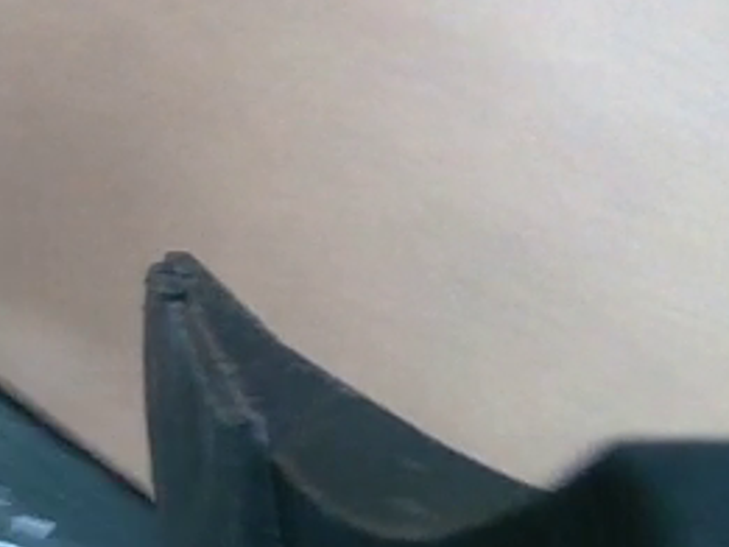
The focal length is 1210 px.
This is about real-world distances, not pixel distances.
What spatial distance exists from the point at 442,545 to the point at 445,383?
202mm

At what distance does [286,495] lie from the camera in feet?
0.254

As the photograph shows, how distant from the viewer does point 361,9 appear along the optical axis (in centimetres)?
23.3

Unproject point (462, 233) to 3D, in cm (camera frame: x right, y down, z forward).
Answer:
(1.7, -0.8, 24.4)

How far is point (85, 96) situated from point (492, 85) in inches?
3.04

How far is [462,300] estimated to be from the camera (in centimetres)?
24.7

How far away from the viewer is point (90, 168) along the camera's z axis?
232mm

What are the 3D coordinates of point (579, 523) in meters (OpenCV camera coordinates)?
(0.007, 0.008, 0.044)

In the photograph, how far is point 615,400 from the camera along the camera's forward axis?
0.255m

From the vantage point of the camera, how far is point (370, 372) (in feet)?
0.812

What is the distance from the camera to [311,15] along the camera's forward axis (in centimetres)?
23.2

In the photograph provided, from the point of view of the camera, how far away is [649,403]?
25.6 cm

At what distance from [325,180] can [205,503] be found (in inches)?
5.48

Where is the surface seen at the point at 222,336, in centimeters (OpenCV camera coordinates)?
(-1.3, 0.6, 11.3)

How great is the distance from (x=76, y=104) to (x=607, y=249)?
10.4cm

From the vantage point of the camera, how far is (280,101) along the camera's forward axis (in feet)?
0.769
